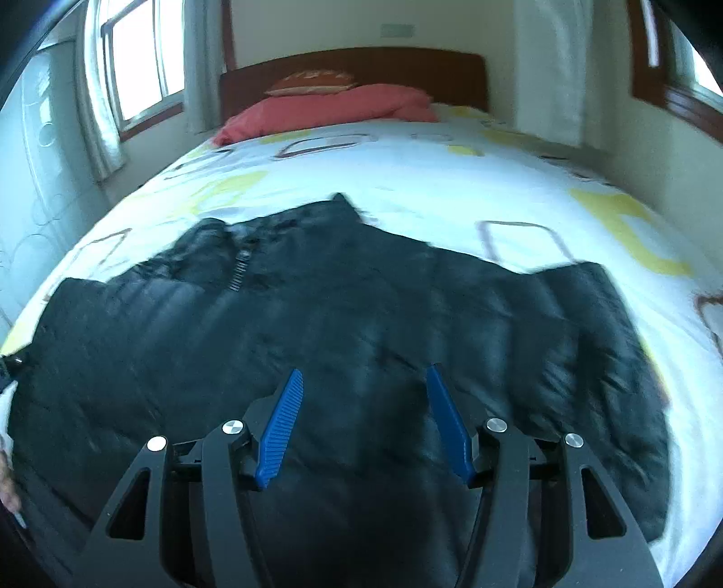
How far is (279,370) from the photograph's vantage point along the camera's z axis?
15.3 centimetres

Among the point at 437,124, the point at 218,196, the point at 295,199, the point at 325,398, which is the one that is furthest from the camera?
the point at 437,124

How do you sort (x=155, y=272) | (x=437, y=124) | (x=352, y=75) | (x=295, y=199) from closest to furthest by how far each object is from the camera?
(x=155, y=272) → (x=295, y=199) → (x=437, y=124) → (x=352, y=75)

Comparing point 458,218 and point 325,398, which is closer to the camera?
point 325,398

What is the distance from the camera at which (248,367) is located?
0.502ft

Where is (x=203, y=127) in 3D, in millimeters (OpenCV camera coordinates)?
(-899, -981, 1137)

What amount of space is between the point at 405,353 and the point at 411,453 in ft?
0.192

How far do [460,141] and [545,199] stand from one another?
1.130 ft

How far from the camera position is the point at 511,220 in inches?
11.36

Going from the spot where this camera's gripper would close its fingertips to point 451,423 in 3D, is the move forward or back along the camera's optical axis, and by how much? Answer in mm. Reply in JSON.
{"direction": "back", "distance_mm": 47}

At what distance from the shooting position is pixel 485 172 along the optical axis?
1.342ft

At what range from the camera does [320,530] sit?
92 mm

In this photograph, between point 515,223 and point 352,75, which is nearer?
point 515,223

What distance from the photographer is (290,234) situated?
242mm

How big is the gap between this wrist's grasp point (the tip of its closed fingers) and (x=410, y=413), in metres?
0.030

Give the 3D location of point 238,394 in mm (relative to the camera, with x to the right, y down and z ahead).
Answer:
(-71, 51, 141)

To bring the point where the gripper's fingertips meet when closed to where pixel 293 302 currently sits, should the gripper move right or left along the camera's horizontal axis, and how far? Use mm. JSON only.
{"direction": "left", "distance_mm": 50}

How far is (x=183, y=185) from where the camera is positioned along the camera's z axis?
1.807ft

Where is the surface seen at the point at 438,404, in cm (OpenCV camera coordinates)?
(2.8, 3.9, 9.9)

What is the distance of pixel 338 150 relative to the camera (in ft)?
1.756

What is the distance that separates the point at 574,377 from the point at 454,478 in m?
0.096

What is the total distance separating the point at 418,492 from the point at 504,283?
0.158 metres

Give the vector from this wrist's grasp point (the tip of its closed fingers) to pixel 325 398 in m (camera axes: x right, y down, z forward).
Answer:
(-0.022, 0.014, 0.013)

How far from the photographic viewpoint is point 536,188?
365 mm

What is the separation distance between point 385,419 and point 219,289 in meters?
0.158

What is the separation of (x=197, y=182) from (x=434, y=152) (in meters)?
0.539
